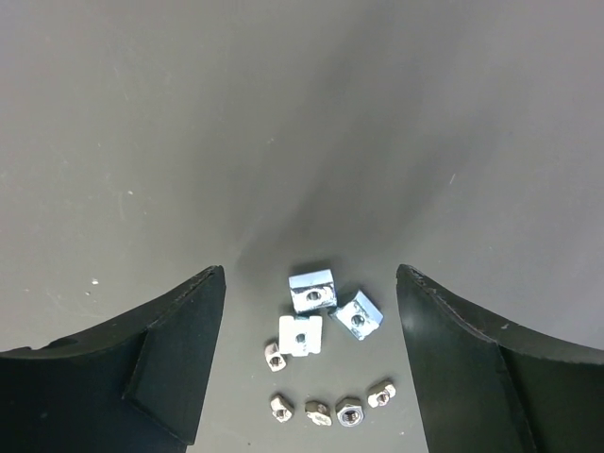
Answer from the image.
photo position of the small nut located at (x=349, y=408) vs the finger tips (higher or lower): lower
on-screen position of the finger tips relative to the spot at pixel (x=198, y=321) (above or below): above
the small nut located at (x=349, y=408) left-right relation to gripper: right
